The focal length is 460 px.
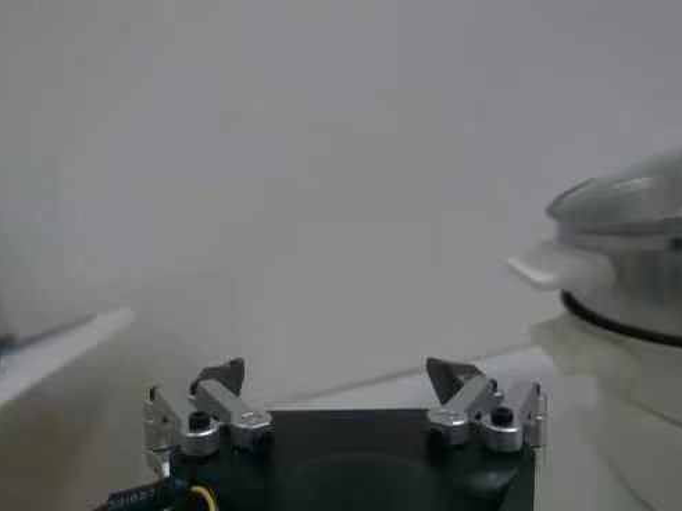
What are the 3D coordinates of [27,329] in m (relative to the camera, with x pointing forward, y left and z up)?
(0.677, 0.491, -0.116)

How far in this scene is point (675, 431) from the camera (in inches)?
10.88

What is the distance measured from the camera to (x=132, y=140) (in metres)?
0.624

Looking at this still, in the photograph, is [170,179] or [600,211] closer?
[600,211]

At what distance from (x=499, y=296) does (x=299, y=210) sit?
0.297 metres

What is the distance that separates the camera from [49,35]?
614 mm

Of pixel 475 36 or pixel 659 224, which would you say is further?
pixel 475 36

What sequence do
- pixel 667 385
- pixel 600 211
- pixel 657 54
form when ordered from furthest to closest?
pixel 657 54 > pixel 600 211 > pixel 667 385

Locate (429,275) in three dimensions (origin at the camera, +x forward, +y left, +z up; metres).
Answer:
(0.634, -0.120, -0.028)

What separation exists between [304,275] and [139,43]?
15.36 inches

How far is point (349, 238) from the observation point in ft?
2.065

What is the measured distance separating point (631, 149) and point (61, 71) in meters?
0.769

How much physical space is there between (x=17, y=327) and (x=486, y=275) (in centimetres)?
71.1

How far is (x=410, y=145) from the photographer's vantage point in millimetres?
604

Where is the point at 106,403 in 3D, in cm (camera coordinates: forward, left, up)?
(69.3, 37.2, -23.3)

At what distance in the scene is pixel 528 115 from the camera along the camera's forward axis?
591 millimetres

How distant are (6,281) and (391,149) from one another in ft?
2.013

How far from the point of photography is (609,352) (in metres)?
0.291

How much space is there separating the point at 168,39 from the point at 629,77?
1.937 feet

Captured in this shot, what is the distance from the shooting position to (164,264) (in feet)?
2.131

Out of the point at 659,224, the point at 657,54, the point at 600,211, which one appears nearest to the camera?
the point at 659,224

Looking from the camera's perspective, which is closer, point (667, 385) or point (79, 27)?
point (667, 385)

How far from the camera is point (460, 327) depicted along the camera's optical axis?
64.5 centimetres
